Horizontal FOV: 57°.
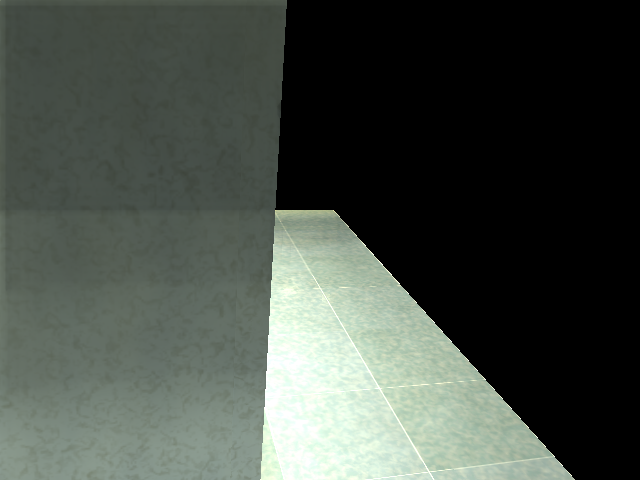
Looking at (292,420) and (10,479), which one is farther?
(292,420)

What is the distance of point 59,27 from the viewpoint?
1.359 meters

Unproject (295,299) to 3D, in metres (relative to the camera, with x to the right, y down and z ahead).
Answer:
(-0.214, 0.521, 5.160)

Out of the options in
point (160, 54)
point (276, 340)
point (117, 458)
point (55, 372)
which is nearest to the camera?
point (160, 54)

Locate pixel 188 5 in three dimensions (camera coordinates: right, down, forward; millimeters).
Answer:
(-314, -561, 1410)

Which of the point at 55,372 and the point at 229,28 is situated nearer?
the point at 229,28

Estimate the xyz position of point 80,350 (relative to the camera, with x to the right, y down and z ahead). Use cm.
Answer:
(-66.8, 30.8, 164.6)

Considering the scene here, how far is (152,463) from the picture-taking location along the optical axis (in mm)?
1835

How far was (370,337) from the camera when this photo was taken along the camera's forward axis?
4.625 meters

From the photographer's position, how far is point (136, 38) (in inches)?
55.38

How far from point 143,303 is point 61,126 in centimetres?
51.8

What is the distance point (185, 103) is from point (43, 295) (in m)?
0.636

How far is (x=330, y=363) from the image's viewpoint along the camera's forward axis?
4.221 metres

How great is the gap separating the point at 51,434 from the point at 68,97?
0.971 m

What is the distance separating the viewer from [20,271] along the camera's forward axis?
1529 millimetres

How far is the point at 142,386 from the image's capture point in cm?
173.3

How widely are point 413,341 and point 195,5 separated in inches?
142.92

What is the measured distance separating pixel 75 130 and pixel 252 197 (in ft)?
1.551

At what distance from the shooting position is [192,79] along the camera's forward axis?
147.0 centimetres

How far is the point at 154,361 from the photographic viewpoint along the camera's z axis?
5.625 ft

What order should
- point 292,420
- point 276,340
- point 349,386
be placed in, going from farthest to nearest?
1. point 276,340
2. point 349,386
3. point 292,420

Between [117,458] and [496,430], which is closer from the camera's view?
[117,458]

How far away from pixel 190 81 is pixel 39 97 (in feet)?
1.163
